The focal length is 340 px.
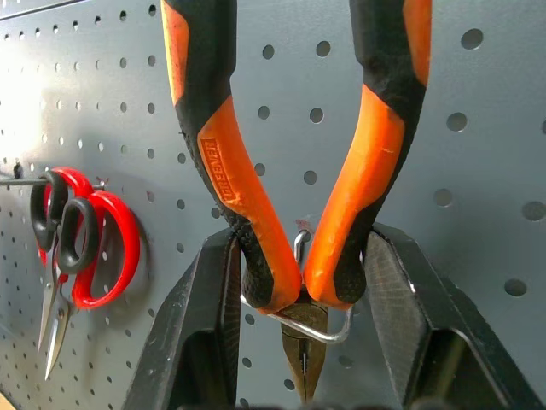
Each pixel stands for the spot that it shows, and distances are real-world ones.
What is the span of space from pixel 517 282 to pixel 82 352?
290 mm

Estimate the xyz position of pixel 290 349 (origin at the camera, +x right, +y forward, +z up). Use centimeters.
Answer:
(0.7, 10.2, -4.4)

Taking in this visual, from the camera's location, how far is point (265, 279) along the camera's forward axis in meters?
0.084

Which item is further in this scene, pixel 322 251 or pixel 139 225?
pixel 139 225

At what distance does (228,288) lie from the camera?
70 mm

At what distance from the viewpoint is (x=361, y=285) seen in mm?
89

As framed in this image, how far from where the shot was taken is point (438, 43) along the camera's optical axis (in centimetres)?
10.7

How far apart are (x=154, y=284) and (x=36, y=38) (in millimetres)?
203

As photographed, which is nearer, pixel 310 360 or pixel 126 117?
pixel 310 360

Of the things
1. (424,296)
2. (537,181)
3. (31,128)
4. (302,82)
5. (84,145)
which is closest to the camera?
(424,296)

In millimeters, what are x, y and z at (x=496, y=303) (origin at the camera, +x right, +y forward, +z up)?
(72, 106, -31)

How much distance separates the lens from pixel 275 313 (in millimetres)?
94

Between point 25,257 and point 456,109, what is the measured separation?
0.353 meters

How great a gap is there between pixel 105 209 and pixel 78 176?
28mm

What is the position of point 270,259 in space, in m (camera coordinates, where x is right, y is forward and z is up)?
(0.000, 0.081, -0.013)

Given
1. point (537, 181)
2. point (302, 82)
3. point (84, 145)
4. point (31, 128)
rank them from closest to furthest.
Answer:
point (537, 181)
point (302, 82)
point (84, 145)
point (31, 128)

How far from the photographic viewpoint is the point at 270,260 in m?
0.081

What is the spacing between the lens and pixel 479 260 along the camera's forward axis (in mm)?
108

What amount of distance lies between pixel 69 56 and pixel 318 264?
231 millimetres

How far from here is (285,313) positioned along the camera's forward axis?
9.5cm

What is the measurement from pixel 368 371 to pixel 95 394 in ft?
0.776

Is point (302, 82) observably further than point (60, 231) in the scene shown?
No

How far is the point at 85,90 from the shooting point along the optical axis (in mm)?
215
